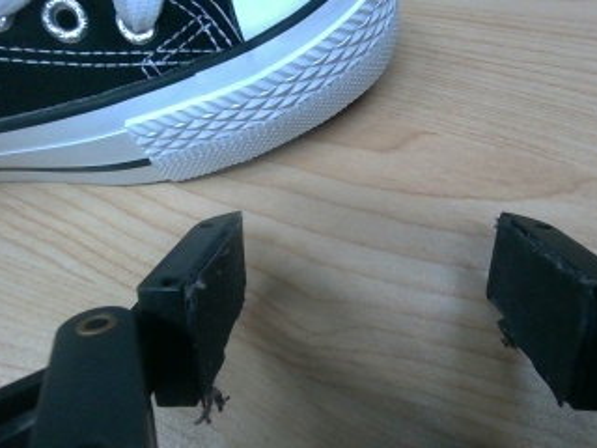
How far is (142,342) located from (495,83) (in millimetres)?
141

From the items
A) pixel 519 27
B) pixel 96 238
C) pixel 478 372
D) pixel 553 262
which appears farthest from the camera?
pixel 519 27

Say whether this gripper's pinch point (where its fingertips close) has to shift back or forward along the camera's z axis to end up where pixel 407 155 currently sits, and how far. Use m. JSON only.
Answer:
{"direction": "forward", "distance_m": 0.019}

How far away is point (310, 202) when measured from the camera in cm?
12.6

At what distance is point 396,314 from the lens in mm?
104

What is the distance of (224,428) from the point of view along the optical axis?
96 mm

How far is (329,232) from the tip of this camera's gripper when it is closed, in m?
0.01

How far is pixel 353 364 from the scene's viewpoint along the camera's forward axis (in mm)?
100

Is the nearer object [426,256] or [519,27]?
[426,256]

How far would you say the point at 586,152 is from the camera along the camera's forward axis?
12.3 centimetres

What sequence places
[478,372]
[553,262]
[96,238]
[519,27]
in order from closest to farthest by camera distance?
[553,262] < [478,372] < [96,238] < [519,27]

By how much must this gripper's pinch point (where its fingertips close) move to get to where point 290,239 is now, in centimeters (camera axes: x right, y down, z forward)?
(-1.9, -0.2, 0.9)

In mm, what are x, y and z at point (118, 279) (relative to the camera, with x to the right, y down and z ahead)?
(-52, 16, 121)

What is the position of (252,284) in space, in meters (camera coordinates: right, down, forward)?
(-0.012, 0.017, 0.114)

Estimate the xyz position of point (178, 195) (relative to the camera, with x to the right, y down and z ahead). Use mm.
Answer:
(-39, -9, 134)

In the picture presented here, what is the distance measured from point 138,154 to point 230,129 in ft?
0.09

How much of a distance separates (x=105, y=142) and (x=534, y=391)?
127mm

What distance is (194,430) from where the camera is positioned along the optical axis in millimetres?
97

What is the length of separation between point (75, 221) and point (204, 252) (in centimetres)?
7.7

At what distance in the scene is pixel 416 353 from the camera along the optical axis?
9.9 centimetres

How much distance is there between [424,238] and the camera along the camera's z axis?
115mm

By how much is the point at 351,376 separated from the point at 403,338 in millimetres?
16

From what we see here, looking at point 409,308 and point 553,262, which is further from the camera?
point 409,308

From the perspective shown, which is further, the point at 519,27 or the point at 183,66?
the point at 519,27

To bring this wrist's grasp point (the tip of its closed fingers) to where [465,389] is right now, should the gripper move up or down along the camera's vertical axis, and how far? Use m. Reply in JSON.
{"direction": "down", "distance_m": 0.033}

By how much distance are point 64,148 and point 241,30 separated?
6.0 cm

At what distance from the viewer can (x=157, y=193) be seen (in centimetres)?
13.6
